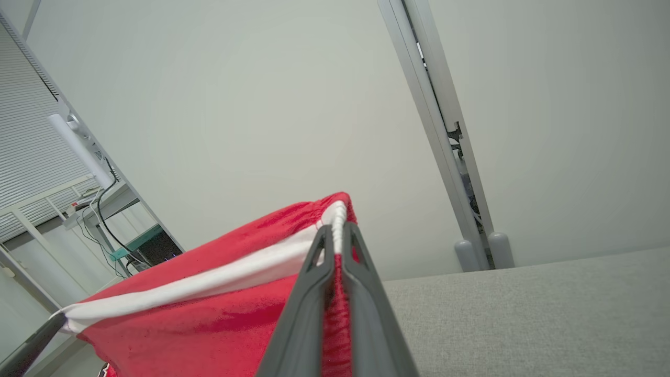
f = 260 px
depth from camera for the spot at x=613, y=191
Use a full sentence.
From the viewpoint of this photo, the spot at x=613, y=191 is 404mm away.
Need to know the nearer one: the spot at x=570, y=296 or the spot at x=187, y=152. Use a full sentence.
Weighing the spot at x=570, y=296 against the spot at x=187, y=152 for camera distance, the nearer is the spot at x=570, y=296.
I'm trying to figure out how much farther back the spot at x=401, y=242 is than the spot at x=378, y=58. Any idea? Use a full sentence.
How much farther the spot at x=401, y=242 is than the spot at x=378, y=58 from the camera: 157mm.
